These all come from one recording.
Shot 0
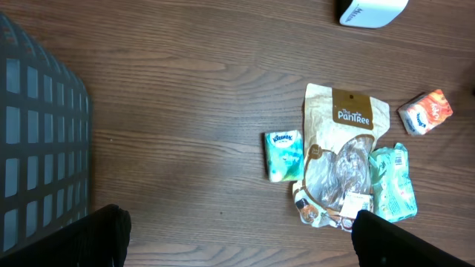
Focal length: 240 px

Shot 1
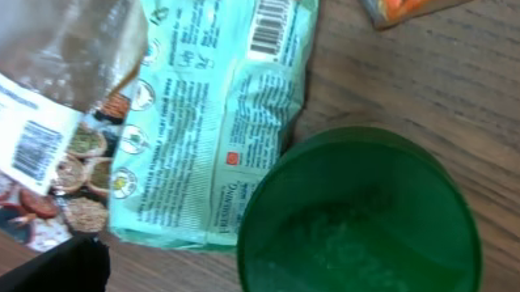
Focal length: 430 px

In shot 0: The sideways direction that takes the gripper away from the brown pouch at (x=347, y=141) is left.
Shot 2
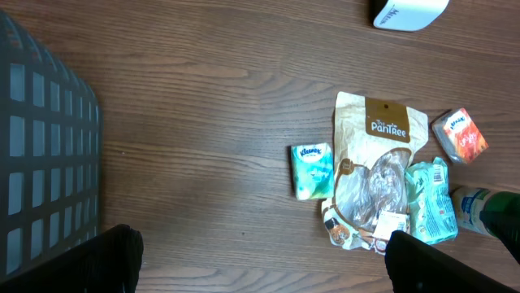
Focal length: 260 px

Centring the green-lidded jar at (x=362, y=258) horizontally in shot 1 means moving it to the left.
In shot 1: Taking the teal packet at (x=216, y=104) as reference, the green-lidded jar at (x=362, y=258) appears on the right side in the photo.
